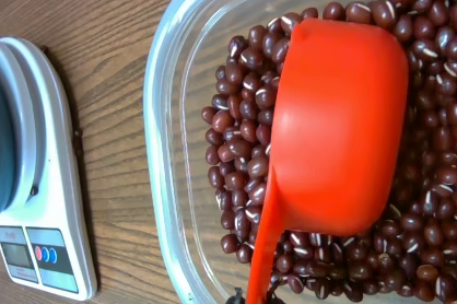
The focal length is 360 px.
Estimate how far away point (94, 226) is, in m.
0.28
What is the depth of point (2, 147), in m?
0.24
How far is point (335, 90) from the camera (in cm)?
8.9
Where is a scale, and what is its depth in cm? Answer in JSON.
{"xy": [39, 226], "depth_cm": 29.4}
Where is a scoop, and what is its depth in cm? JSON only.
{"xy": [343, 83], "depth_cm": 8.9}
